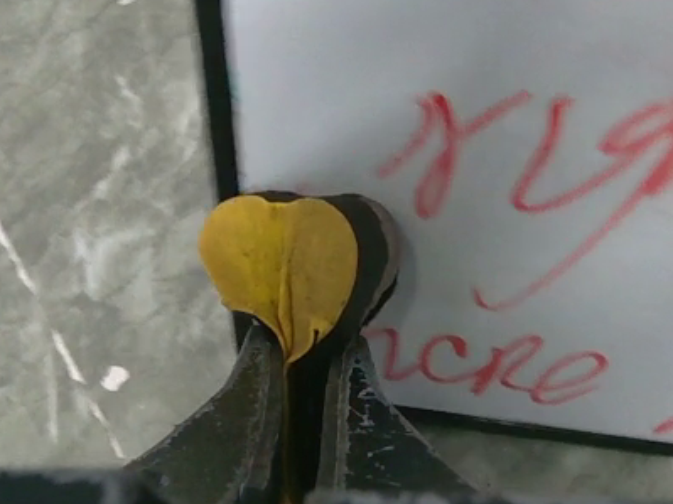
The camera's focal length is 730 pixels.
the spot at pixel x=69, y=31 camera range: 9.2 in
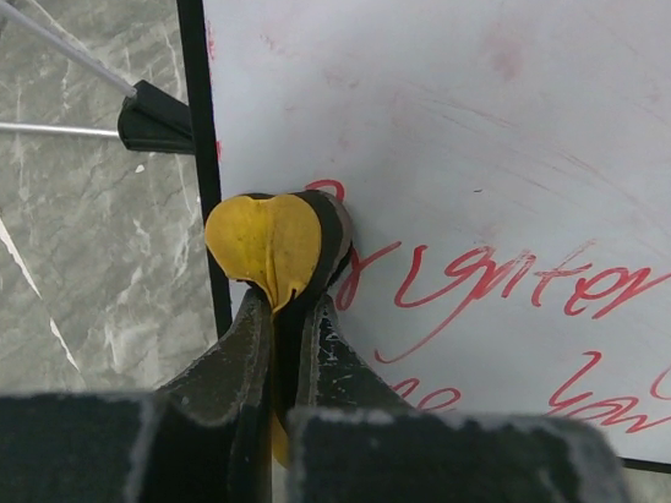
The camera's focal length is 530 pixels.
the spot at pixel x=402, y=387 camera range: 7.3 in
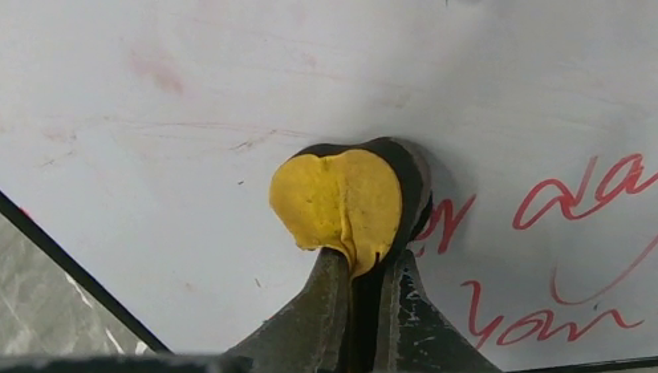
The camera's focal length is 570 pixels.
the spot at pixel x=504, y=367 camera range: 8.1 in
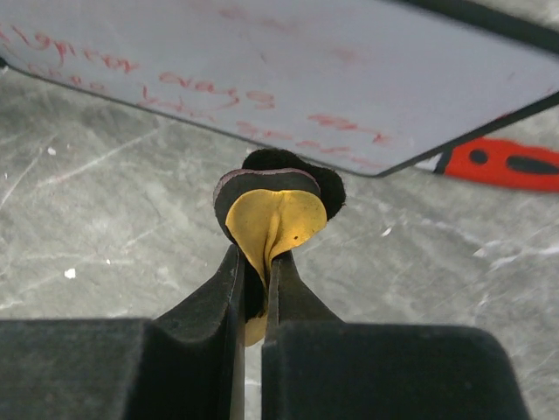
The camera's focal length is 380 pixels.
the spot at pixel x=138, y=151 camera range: 12.6 in
